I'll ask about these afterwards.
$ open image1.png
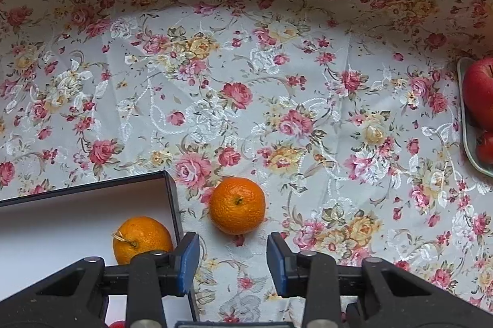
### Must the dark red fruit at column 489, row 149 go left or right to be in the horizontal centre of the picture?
Left.

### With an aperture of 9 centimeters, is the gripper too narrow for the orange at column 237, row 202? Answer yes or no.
No.

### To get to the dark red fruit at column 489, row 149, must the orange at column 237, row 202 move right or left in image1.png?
Right.

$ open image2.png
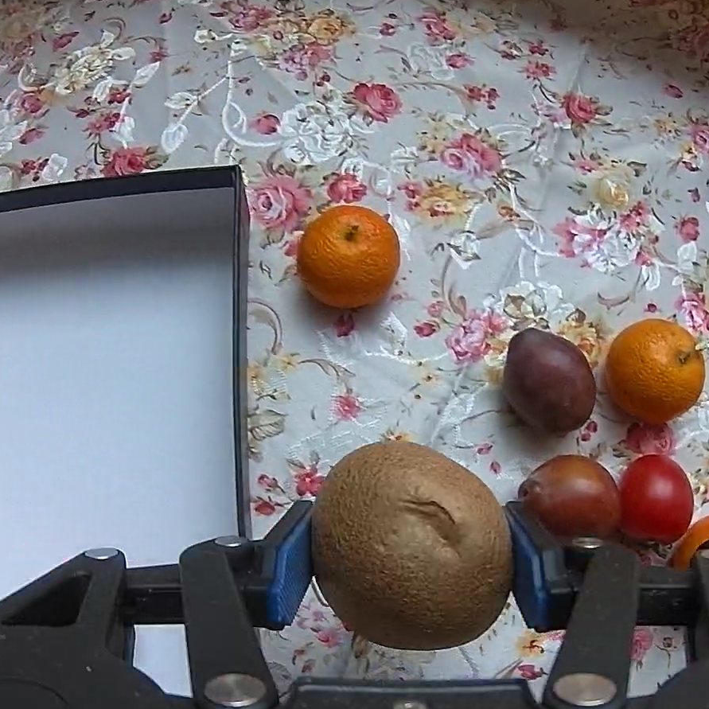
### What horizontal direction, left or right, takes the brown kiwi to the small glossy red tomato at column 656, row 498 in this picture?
Right.

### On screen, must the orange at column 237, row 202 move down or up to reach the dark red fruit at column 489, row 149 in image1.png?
Up.

